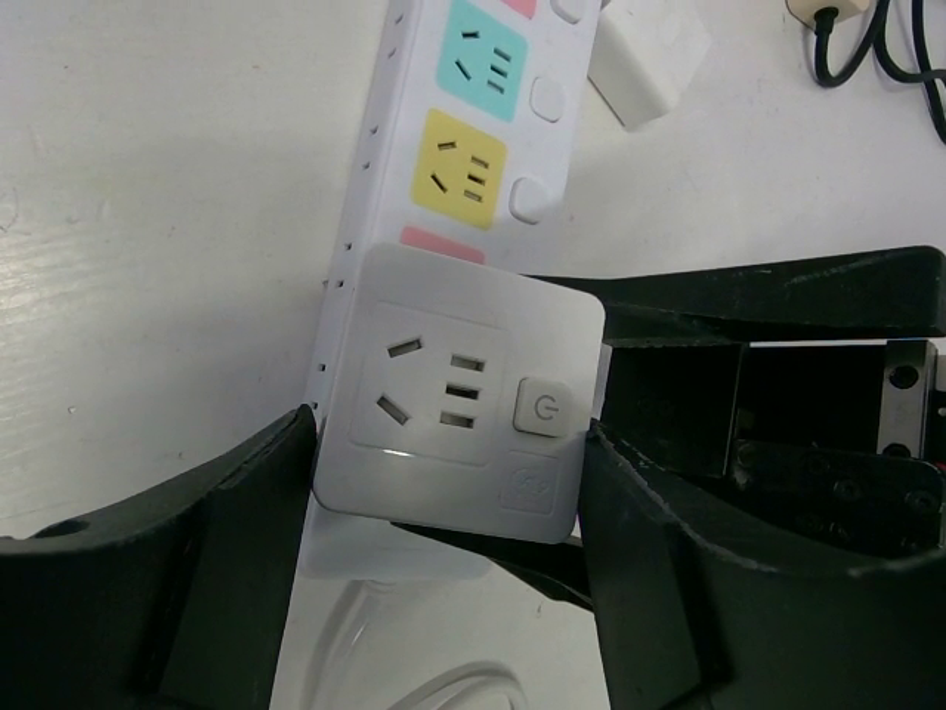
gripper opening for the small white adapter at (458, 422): 0.060 meters
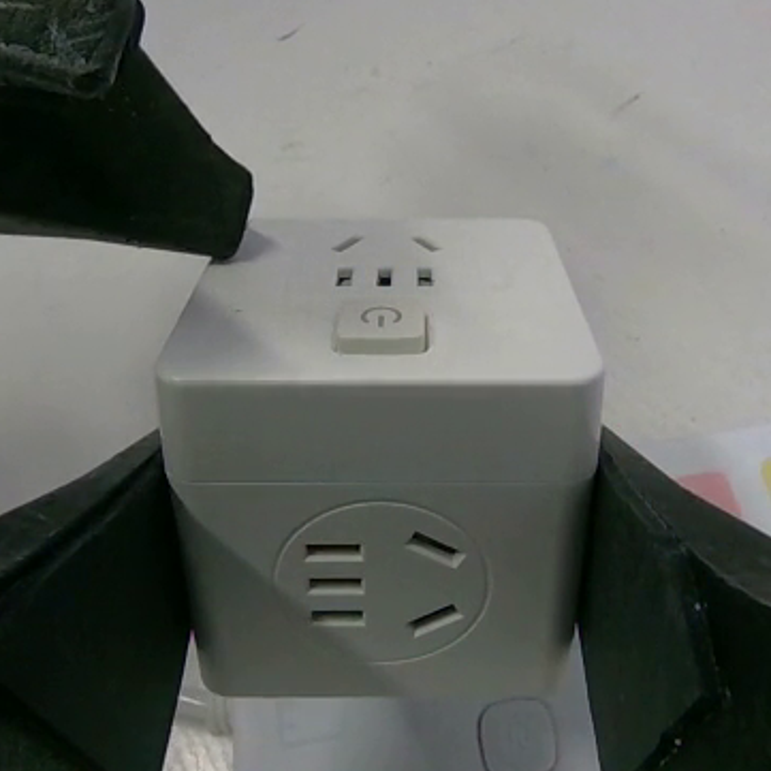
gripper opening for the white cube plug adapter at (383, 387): 0.056 meters
